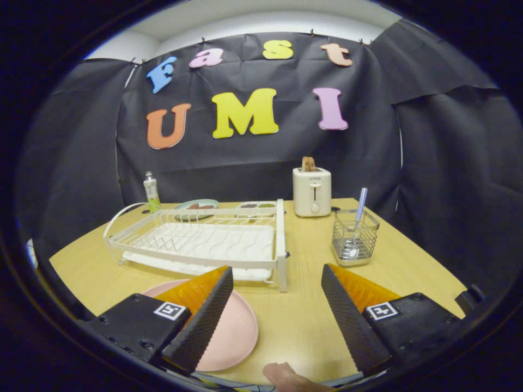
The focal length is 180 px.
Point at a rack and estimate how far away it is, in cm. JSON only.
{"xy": [199, 239], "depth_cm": 44.0}
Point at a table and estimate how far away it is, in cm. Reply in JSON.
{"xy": [296, 320], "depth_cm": 19.5}
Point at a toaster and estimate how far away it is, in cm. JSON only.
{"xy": [312, 191], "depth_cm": 58.1}
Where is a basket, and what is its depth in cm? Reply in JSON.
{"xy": [354, 237], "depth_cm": 34.0}
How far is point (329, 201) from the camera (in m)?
0.609
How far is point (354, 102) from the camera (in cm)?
77.8
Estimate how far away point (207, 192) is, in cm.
89.9
